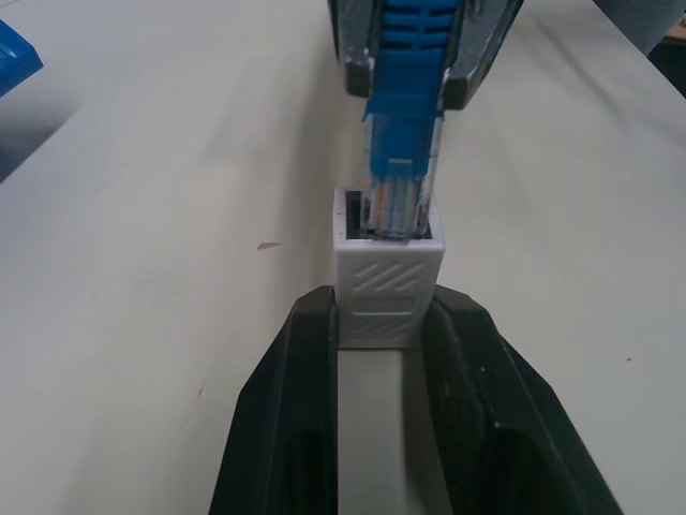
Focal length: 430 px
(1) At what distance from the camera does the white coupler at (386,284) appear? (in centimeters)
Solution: It's 8.1 cm away.
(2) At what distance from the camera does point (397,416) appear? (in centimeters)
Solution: It's 9.0 cm away.
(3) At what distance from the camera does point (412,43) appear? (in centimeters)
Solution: It's 6.1 cm away.
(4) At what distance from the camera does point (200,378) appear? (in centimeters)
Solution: It's 9.9 cm away.
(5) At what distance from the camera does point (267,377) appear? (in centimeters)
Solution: It's 6.7 cm away.
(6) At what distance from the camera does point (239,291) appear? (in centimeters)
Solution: It's 11.5 cm away.
